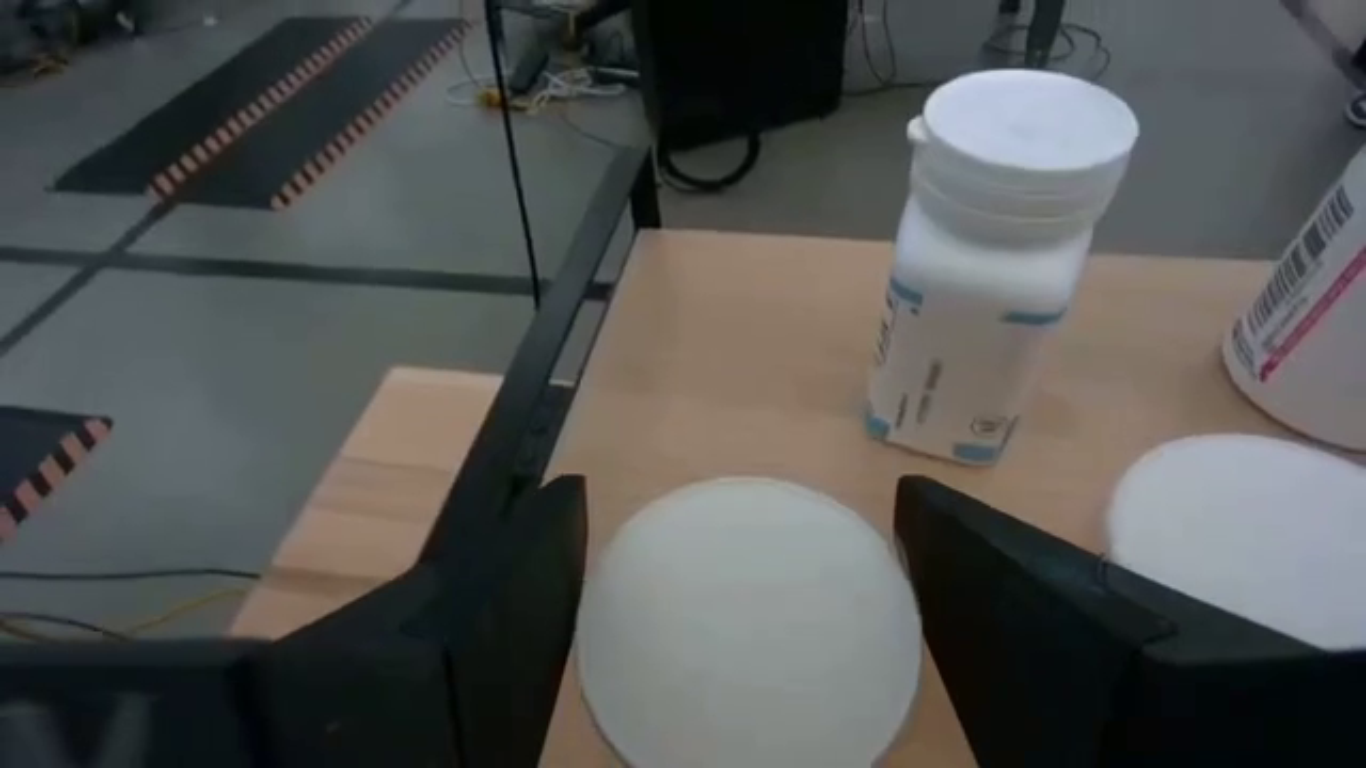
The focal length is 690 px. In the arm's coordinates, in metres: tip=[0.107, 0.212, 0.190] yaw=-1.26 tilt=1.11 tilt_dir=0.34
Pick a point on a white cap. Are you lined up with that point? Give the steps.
White cap: pixel (752, 617)
Where the gripper would land if it went straight down: (747, 663)
Error right in the image ~ -0.001 m
Error up in the image ~ -0.024 m (measured parallel to the ground, though from here the point appears above the landing spot)
Image right, in the arm's axes = (cos(yaw), sin(yaw)) = (cos(-1.26), sin(-1.26)) = (0.306, -0.952)
Image up, in the arm's axes = (-sin(yaw), cos(yaw)) = (0.952, 0.306)
Move = error right * image right + error up * image up = -0.001 * (0.306, -0.952) + (-0.024) * (0.952, 0.306) = (-0.023, -0.006) m
Target = tip + move = (0.107, 0.212) + (-0.023, -0.006) = (0.084, 0.206) m
Distance to move = sqrt((-0.023)**2 + (-0.006)**2) = 0.024 m
Lined up (within 0.02 m)? 0.024 >= 0.02, so no
